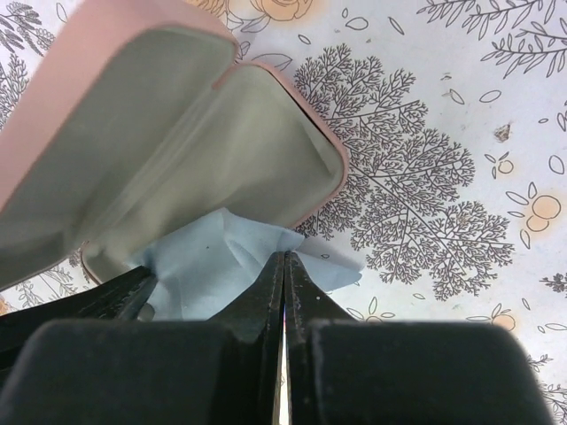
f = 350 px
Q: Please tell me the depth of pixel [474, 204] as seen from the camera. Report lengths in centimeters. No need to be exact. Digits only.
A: 15
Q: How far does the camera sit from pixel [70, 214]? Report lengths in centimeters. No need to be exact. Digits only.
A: 17
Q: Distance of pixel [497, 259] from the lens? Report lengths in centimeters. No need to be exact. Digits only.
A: 16
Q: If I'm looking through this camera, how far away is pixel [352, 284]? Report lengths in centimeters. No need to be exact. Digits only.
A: 18
